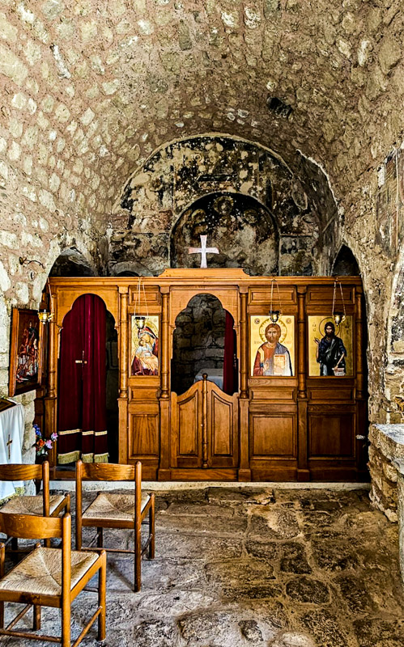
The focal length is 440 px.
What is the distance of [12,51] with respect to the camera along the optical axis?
3178mm

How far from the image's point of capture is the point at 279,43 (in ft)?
13.1

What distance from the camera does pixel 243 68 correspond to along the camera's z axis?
180 inches

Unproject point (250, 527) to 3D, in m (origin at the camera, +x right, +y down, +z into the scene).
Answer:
(0.42, 1.77, 3.83)

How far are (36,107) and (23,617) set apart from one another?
3721 mm

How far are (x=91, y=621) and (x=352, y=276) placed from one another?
389 cm

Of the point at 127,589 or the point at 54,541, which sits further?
the point at 54,541

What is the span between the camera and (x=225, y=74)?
477cm

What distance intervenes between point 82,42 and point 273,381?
146 inches

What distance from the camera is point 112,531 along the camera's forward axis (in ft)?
12.2

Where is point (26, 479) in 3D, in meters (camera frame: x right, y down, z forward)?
(-1.11, 0.99, 2.79)

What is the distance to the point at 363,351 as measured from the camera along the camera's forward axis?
192 inches

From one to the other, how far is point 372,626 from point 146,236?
5.36 metres

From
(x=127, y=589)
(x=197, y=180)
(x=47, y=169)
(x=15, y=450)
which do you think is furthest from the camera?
(x=197, y=180)

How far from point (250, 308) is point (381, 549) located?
2.60 meters

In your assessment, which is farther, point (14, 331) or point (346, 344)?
point (346, 344)

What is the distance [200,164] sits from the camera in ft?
21.3

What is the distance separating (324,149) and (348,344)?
223 centimetres

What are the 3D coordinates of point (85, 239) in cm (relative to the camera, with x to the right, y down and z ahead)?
(-146, -105, 552)

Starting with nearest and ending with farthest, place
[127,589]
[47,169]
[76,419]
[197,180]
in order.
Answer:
[127,589] < [47,169] < [76,419] < [197,180]

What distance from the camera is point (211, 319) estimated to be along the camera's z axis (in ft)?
24.2

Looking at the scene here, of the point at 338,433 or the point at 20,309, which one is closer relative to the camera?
the point at 20,309

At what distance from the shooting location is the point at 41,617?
2637mm
